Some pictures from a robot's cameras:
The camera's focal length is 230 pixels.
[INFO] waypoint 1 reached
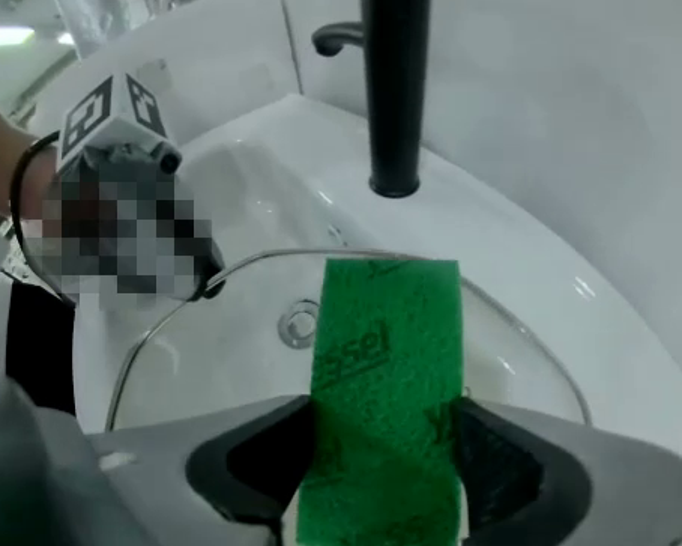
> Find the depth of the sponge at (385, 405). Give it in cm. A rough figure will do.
The depth is 8 cm.
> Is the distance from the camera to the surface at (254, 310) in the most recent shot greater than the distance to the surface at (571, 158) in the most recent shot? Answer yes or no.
Yes
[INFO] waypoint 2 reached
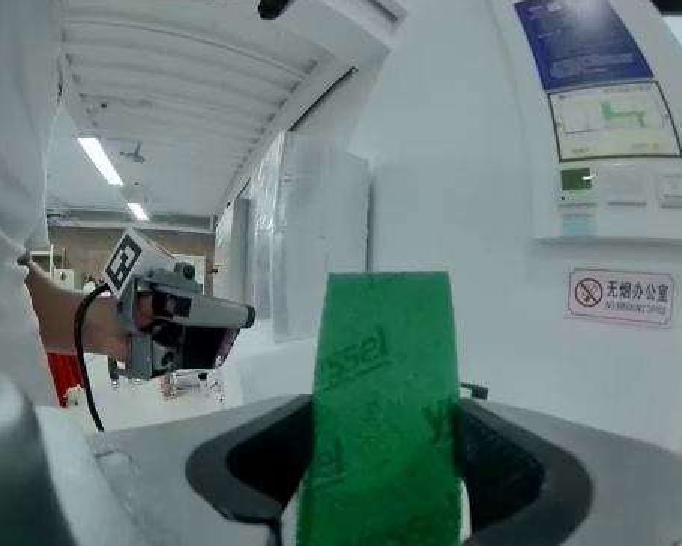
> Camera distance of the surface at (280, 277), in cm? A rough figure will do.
It's about 74 cm away.
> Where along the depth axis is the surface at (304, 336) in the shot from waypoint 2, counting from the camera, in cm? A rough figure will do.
That's 79 cm.
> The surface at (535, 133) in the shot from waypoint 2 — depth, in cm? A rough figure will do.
Maybe 41 cm.
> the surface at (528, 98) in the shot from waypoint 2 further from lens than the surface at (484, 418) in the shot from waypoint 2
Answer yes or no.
Yes
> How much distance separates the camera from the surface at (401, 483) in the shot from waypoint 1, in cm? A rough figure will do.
Depth: 7 cm.
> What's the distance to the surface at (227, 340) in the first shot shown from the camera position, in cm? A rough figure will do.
Close to 27 cm.
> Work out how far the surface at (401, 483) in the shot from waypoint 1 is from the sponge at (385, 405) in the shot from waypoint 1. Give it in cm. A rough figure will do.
It comes to 3 cm.
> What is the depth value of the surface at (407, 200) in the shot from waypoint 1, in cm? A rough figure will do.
Somewhere near 18 cm.
